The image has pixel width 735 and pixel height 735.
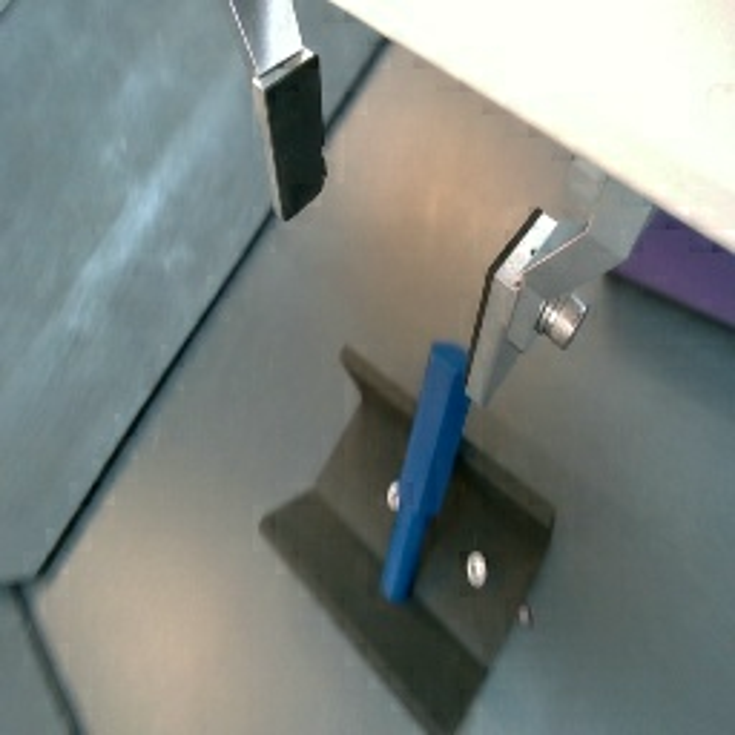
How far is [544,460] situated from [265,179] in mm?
260

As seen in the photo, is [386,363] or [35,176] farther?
[35,176]

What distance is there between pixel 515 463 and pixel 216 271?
0.242 meters

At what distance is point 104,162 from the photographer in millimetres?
326

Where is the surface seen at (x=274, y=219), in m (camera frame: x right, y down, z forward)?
(-0.069, -0.090, 0.365)

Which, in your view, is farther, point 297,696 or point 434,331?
point 434,331

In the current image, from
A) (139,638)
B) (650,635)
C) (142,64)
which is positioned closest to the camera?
(650,635)

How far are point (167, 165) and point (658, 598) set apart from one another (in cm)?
36.8

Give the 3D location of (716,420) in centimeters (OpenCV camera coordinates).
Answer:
(17.5, 2.0, 21.7)

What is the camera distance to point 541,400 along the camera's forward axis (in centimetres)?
24.8

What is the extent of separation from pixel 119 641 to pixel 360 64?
0.375 m

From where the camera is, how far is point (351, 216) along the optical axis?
1.111 feet

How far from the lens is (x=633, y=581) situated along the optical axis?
20.7 cm

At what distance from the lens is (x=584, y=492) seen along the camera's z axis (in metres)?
0.226

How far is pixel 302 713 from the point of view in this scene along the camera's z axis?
0.769ft

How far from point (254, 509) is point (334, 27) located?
301mm

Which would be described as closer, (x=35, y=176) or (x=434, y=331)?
(x=434, y=331)

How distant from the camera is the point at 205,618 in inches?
10.63

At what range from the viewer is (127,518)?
314 mm

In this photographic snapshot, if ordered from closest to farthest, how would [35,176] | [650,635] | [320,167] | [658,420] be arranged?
[320,167] → [650,635] → [658,420] → [35,176]

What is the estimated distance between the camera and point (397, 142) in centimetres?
34.9

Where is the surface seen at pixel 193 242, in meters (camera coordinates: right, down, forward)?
(-0.127, -0.072, 0.344)

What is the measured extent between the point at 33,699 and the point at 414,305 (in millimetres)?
302
